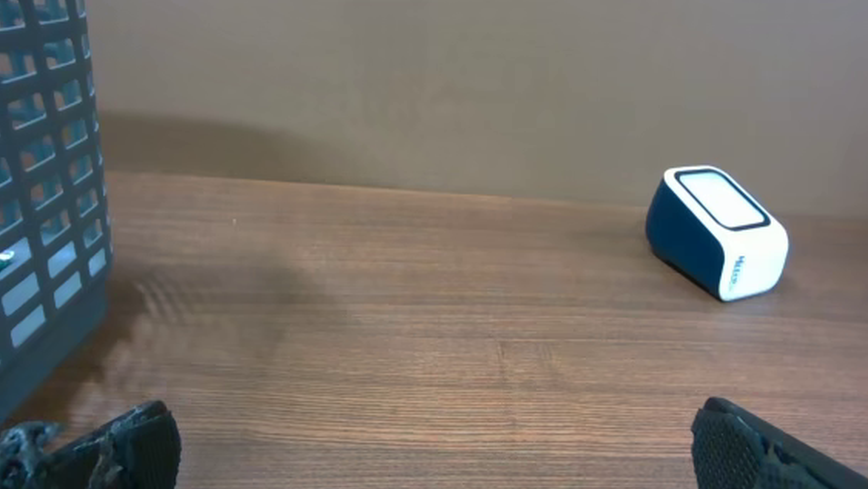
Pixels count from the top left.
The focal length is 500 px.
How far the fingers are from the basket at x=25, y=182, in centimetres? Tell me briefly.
The straight-line distance between the gripper tips and the basket at x=25, y=182 is 28.4 cm.
